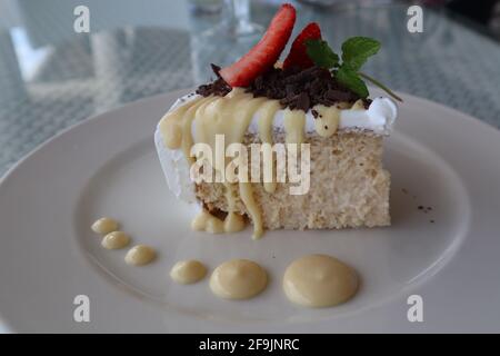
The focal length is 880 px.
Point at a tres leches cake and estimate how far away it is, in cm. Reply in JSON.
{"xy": [289, 122], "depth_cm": 34.8}
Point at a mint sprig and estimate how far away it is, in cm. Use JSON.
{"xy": [349, 62], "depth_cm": 35.6}
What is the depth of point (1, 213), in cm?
36.2
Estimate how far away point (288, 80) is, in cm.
35.8
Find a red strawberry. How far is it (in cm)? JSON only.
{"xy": [262, 50], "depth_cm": 35.8}
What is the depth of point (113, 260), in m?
0.348
